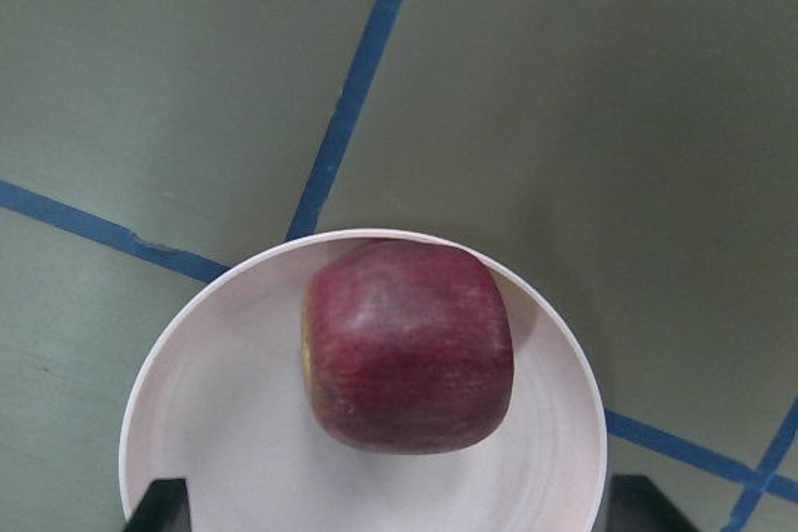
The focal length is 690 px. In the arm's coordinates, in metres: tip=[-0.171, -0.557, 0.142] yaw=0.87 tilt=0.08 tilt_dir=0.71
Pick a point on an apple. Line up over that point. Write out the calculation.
Apple: at (408, 348)
Going straight down, the gripper lands at: (370, 406)
Error right in the picture: about 0.012 m
Error up in the picture: about 0.020 m
Picture right, in the arm's axes = (cos(yaw), sin(yaw)) = (cos(0.87), sin(0.87)) = (0.645, 0.764)
Picture up, in the arm's axes = (-sin(yaw), cos(yaw)) = (-0.764, 0.645)
Move = error right * picture right + error up * picture up = 0.012 * (0.645, 0.764) + 0.020 * (-0.764, 0.645) = (-0.008, 0.022) m
New position = tip + move = (-0.171, -0.557) + (-0.008, 0.022) = (-0.179, -0.535) m
Distance to move = sqrt((-0.008)^2 + 0.022^2) = 0.023 m
Lined up before moving (within 0.02 m)? 0.023 >= 0.02, so no
